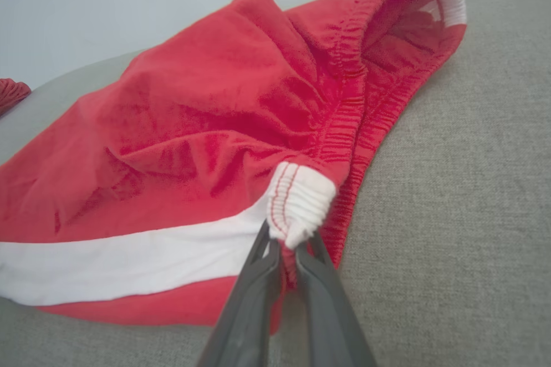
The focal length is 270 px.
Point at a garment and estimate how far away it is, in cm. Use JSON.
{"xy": [209, 128], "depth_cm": 13.8}
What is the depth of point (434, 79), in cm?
16.4
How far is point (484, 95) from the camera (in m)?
0.146
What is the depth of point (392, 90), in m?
0.158
